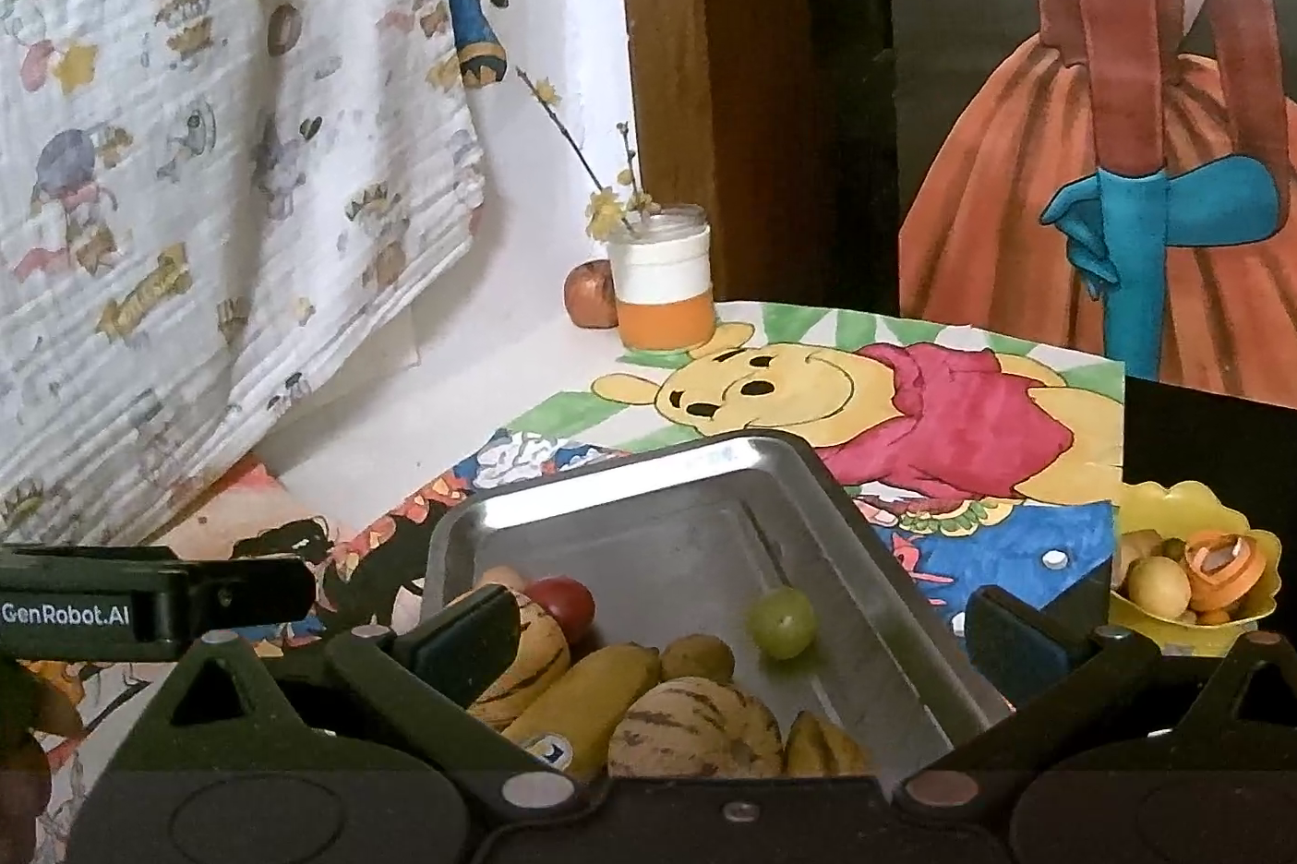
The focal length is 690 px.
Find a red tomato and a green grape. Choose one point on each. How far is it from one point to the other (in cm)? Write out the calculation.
Red tomato: pixel (577, 603), depth ~ 26.9 cm
Green grape: pixel (782, 619), depth ~ 25.5 cm
Offset in the image plane ~ 8.2 cm
Depth offset = 26.9 - 25.5 = 1.4 cm
Total distance = sqrt(offset in the image plane**2 + depth offset**2) = sqrt(8.2**2 + 1.4**2) = 8.3 cm
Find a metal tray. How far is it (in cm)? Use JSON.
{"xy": [675, 536], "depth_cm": 33.5}
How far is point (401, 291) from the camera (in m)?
0.451
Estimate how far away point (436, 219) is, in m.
0.464
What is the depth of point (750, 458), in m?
0.381
